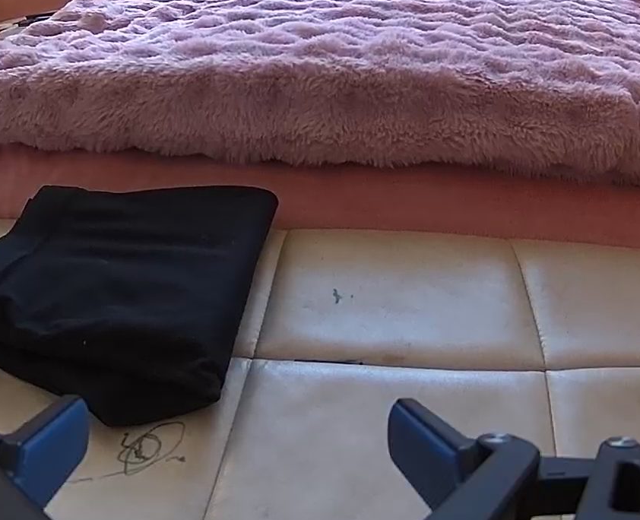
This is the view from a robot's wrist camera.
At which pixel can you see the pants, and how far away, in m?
(115, 299), 0.38 metres
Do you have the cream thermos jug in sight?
no
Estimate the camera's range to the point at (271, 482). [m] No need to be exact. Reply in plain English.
Seen from the camera, the point at (271, 482) lies at a depth of 0.30 metres.
